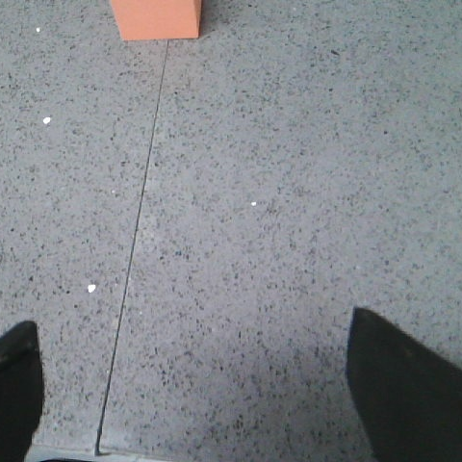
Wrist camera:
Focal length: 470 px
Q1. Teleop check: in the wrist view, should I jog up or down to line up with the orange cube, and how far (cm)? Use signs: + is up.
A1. 8.6

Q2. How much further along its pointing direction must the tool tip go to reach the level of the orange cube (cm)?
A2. 28.3

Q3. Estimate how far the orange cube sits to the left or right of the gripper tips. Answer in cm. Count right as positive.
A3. -3.5

